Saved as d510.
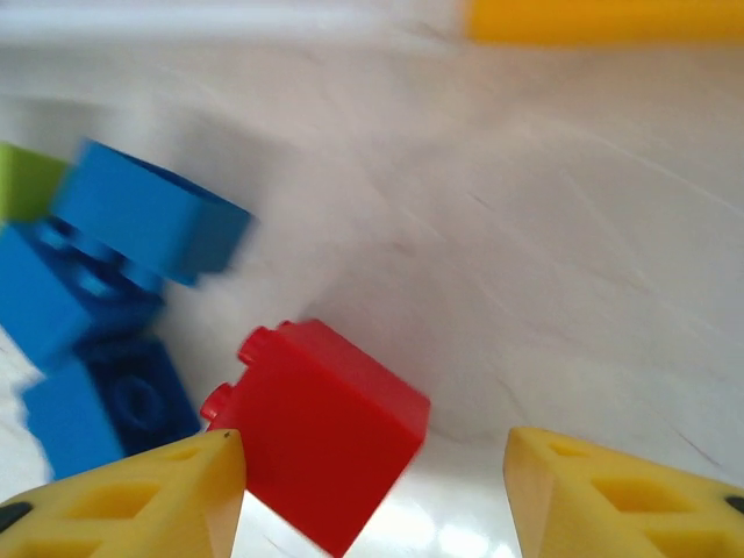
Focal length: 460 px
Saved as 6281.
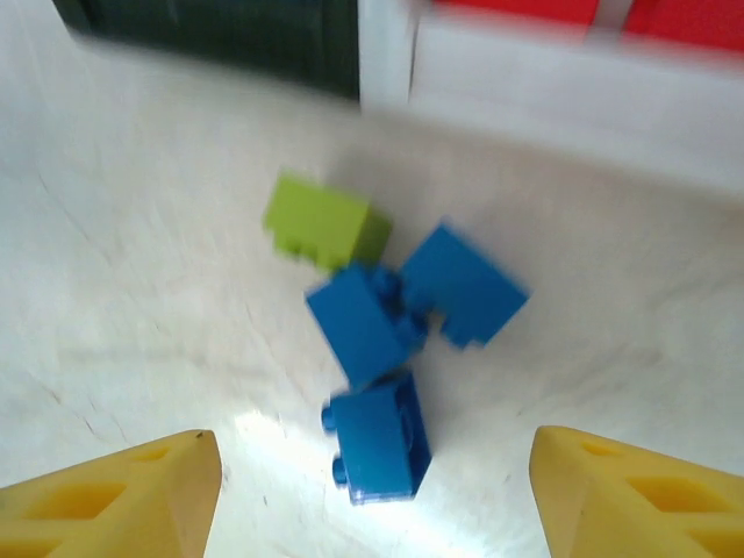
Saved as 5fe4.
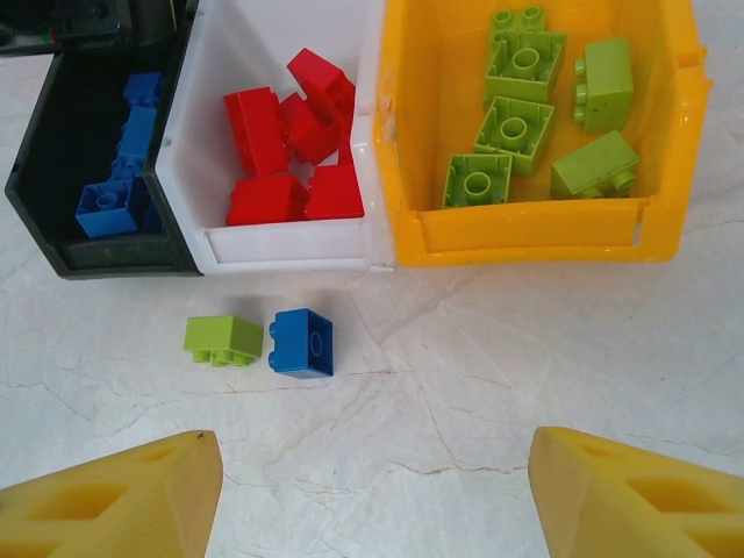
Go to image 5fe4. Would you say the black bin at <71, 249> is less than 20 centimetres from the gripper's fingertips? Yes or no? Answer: No
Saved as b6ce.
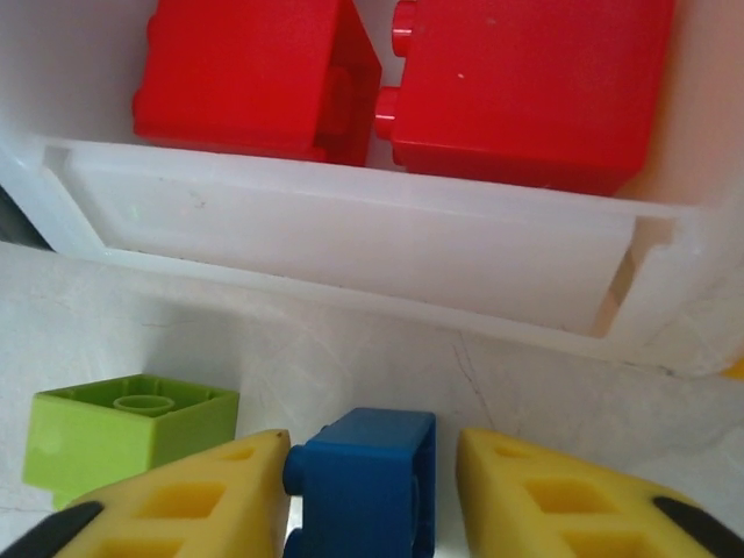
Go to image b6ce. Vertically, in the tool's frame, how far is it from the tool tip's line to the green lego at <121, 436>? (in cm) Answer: 0.5 centimetres up
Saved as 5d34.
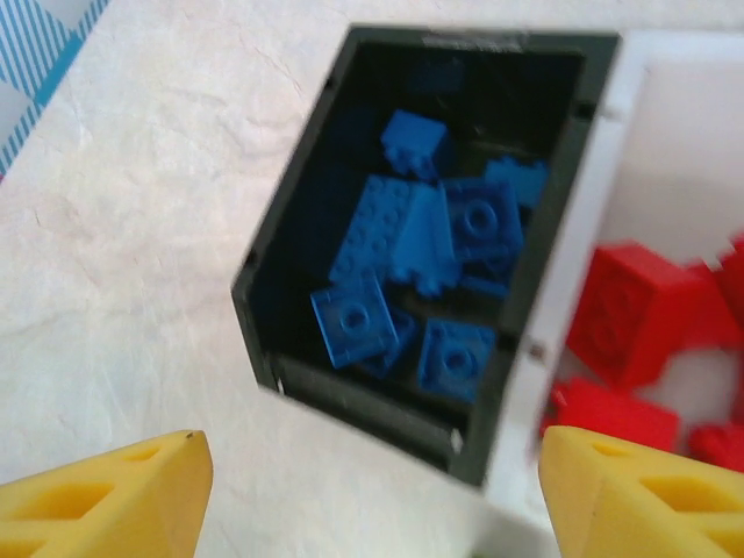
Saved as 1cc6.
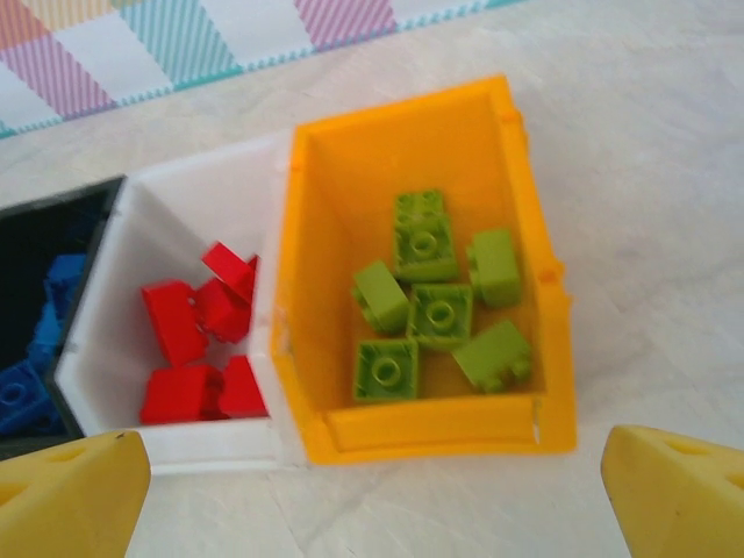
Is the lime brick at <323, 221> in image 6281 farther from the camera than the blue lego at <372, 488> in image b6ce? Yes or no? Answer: Yes
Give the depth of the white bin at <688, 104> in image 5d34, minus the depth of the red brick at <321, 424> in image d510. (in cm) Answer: 11.5 centimetres
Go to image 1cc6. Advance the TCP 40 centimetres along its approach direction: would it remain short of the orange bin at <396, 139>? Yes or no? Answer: No
